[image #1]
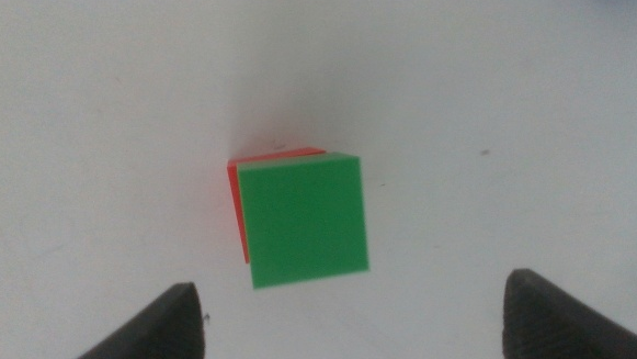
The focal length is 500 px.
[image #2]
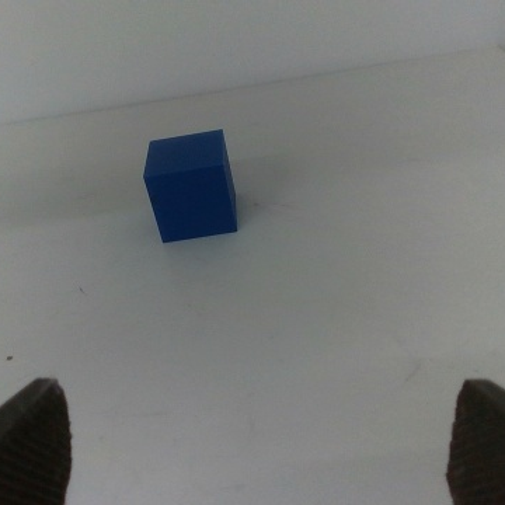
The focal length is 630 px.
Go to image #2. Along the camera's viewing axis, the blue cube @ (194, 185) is 15.7 inches out.
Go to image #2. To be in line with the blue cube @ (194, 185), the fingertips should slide 1.2 inches left.
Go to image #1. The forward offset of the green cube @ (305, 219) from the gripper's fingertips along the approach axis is 2.6 inches.
